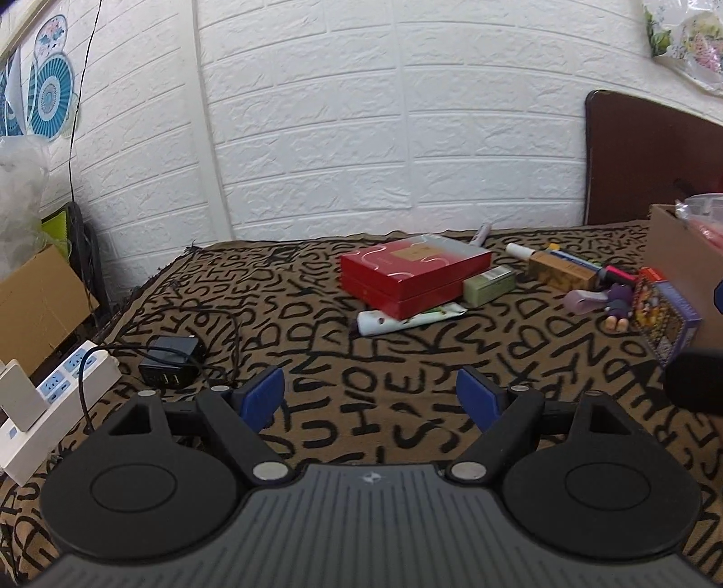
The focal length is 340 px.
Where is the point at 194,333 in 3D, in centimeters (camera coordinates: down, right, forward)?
(3.8, -19.2, 33.4)

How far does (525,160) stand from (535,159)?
0.059 feet

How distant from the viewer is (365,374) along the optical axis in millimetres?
264

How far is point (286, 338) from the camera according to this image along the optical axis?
314mm

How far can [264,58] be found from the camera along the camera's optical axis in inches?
13.70

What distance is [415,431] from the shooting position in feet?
0.691

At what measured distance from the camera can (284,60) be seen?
353mm

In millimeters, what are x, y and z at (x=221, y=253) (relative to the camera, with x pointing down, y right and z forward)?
(-71, -235, 498)

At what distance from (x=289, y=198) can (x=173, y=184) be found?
0.181 metres

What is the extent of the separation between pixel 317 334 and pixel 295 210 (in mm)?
219

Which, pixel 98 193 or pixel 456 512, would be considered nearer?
pixel 456 512

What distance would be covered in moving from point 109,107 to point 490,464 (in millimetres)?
603

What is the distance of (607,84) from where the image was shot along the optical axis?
1.201 feet

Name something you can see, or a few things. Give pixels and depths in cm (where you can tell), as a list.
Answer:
- tan box (562, 269)
- letter-print cloth (316, 358): 28.5 cm
- black charger (169, 361)
- red box (413, 273)
- small green box (488, 286): 30.2 cm
- cardboard container (678, 267)

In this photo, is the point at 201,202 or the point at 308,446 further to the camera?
the point at 201,202

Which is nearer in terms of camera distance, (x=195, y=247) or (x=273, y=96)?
(x=273, y=96)

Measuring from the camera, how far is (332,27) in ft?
1.100

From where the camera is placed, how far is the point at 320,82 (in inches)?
14.67
